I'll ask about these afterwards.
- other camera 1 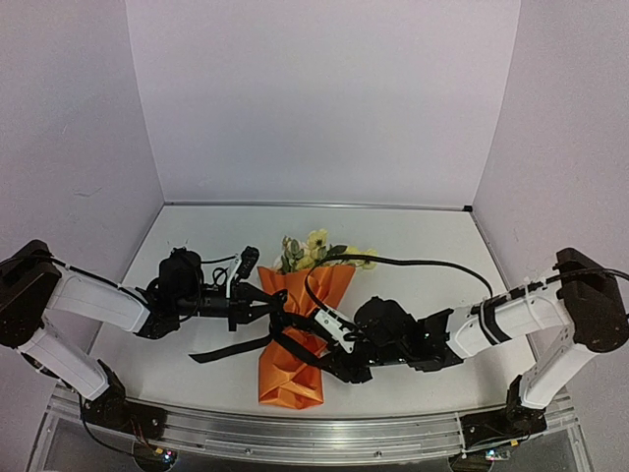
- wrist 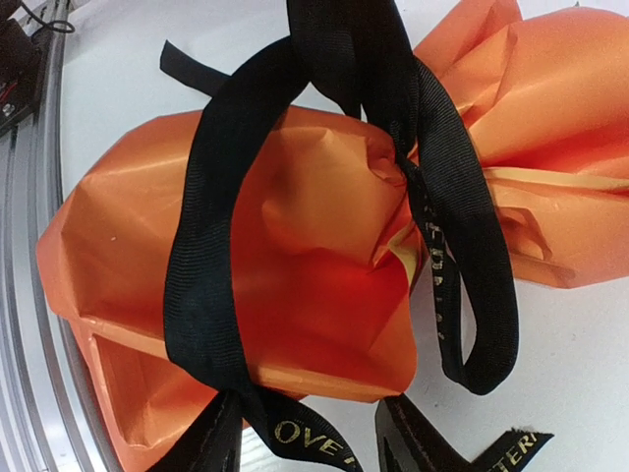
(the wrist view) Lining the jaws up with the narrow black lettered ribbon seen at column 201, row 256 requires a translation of 0.029 metres left and 0.046 metres up.
